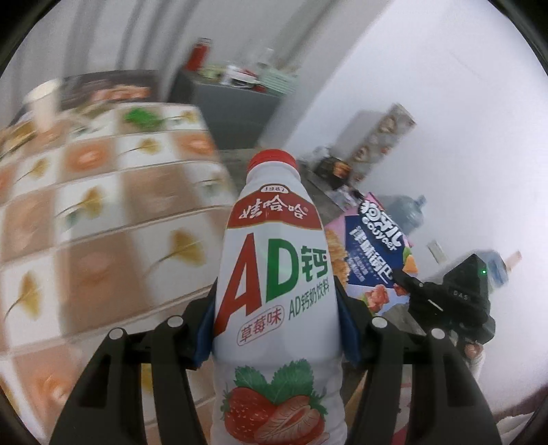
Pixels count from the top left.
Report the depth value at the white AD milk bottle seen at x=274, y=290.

82 millimetres.

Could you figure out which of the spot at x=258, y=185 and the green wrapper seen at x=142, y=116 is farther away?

The green wrapper seen at x=142, y=116.

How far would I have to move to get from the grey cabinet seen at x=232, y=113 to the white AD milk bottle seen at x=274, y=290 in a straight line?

1078 millimetres.

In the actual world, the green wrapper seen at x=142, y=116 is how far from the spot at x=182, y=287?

310 millimetres.

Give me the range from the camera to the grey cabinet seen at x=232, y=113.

937 millimetres.

